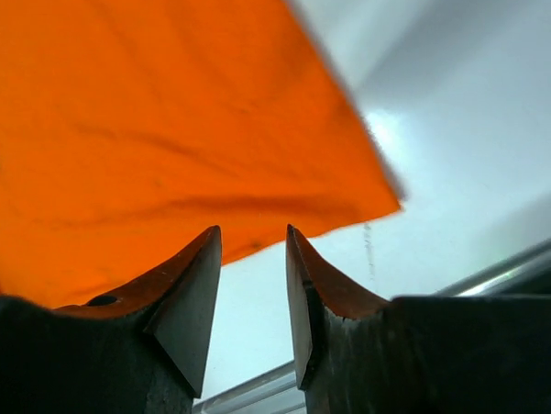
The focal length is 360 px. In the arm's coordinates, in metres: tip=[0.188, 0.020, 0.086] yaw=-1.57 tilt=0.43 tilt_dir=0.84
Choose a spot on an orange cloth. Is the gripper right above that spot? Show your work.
Orange cloth: at (146, 108)
Spot straight below the gripper: (300, 151)
Error right in the image ≈ -0.101 m
Error up in the image ≈ 0.015 m
Image right, in the arm's axes = (cos(yaw), sin(yaw)) = (cos(-1.57), sin(-1.57)) = (0.001, -1.000)
Image up, in the arm's axes = (-sin(yaw), cos(yaw)) = (1.000, 0.001)
Move = error right × image right + error up × image up = -0.101 × (0.001, -1.000) + 0.015 × (1.000, 0.001) = (0.015, 0.101) m
Goal = tip + move = (0.188, 0.020) + (0.015, 0.101) = (0.203, 0.121) m
Distance to move = √(0.015² + 0.101²) = 0.102 m
Lined up (within 0.02 m)? 0.102 ≥ 0.02, so no
